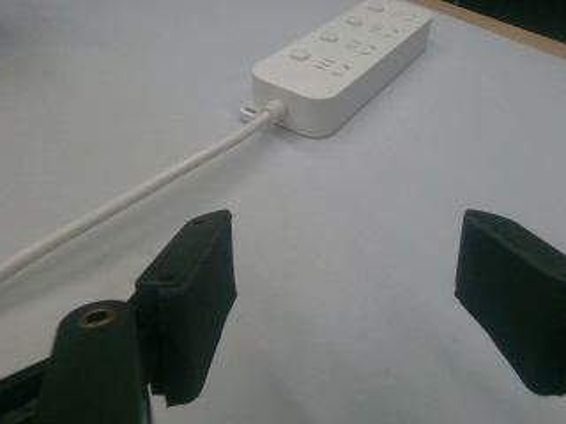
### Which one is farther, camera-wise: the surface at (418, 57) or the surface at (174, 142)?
The surface at (418, 57).

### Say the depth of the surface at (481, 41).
39.0 cm.

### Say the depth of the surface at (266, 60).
27.8 cm.

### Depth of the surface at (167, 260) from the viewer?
7.9 cm.

